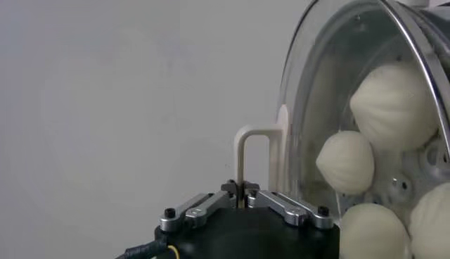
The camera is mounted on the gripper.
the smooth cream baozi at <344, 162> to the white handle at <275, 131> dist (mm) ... 97
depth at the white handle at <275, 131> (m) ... 0.23
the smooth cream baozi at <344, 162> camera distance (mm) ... 263
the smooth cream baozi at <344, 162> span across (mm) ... 64
